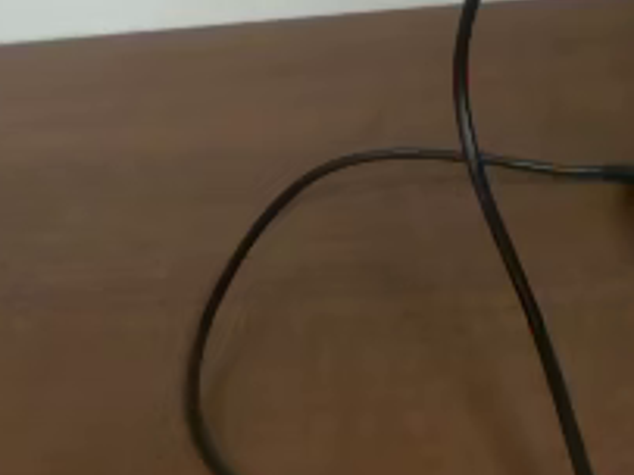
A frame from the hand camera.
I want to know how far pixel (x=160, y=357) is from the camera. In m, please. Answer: 0.385m
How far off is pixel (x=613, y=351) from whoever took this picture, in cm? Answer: 35.4cm
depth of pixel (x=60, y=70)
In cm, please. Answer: 60.4cm
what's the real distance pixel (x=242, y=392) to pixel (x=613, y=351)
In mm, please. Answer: 130mm
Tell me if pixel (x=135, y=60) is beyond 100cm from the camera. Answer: No
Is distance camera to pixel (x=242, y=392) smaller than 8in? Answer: No
